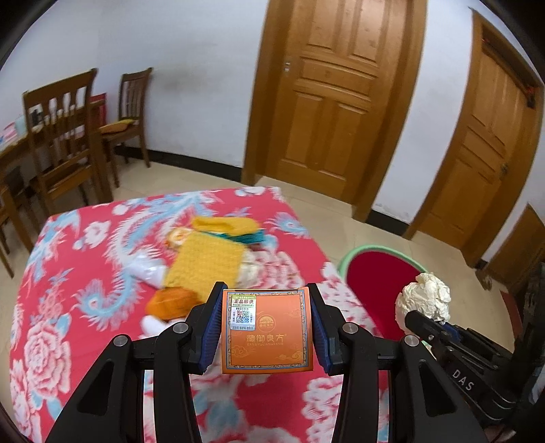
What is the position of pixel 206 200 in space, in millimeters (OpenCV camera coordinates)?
(-127, -68, 420)

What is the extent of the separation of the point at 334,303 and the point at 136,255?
307mm

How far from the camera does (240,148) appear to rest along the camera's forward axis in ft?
4.760

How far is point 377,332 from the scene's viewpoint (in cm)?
24.4

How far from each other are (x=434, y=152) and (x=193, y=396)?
5.211 feet

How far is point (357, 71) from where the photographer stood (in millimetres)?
1017

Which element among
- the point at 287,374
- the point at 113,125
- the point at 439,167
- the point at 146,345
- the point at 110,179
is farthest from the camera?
the point at 110,179

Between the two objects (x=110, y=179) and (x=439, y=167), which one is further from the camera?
(x=110, y=179)

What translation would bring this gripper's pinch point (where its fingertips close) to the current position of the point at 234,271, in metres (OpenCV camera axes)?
(-0.037, 0.008, 0.099)

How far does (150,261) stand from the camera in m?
0.246

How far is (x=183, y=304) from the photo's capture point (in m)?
0.181

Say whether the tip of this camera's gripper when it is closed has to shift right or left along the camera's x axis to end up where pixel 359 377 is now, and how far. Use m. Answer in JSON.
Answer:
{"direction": "right", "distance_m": 0.028}

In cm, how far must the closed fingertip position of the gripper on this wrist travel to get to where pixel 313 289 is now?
3.6

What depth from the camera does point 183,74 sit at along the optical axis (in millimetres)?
1162

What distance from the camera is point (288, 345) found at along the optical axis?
84mm

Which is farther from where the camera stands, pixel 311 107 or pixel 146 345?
pixel 311 107

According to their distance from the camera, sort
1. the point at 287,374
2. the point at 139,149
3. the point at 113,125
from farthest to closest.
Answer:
the point at 139,149
the point at 113,125
the point at 287,374

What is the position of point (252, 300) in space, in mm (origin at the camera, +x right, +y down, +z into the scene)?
(-8, 32, 96)

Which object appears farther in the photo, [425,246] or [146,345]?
[425,246]

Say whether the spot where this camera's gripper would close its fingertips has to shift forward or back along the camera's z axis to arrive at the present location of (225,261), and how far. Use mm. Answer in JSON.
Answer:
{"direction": "forward", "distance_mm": 100}

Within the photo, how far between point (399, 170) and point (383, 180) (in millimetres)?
135

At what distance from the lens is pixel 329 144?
1425 millimetres

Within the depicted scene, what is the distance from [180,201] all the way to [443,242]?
2145 millimetres

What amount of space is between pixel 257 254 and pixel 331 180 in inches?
56.14

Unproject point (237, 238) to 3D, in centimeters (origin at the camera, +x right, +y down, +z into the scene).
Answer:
(-4.0, 0.7, 27.9)

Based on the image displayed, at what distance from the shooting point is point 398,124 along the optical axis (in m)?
0.980

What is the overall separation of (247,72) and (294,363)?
4.936ft
